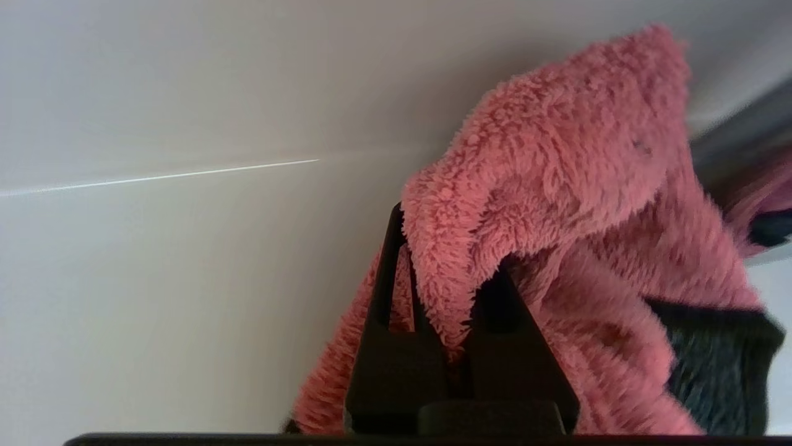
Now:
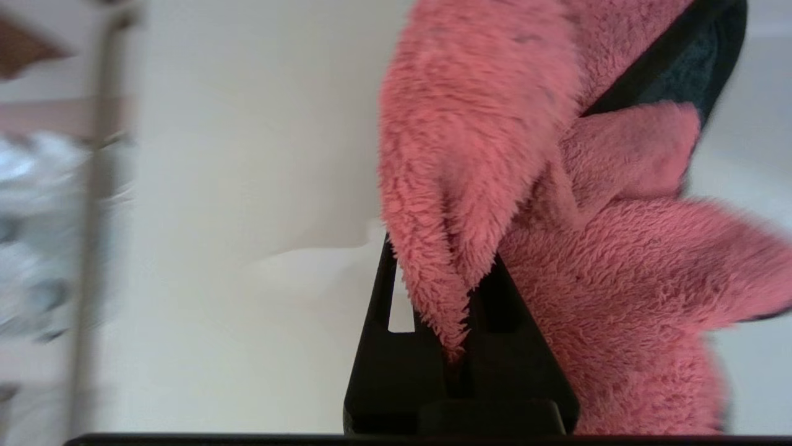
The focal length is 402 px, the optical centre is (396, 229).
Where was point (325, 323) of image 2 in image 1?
out of view
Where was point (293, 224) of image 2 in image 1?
out of view
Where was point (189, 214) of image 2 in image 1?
out of view
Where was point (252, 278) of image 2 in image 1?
out of view
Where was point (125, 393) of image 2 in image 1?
out of view
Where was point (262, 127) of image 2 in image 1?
out of view
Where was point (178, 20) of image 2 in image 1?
out of view
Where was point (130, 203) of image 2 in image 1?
out of view
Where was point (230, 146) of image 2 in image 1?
out of view
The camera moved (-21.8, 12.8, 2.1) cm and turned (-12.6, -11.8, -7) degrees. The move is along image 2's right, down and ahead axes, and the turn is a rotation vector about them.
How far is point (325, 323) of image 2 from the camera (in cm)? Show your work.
Same point in image 1: out of view, so can't triangulate
Estimated depth ≈ 21.3 cm
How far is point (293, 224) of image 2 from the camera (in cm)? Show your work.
Same point in image 1: out of view, so can't triangulate
Estimated depth ≈ 22.3 cm
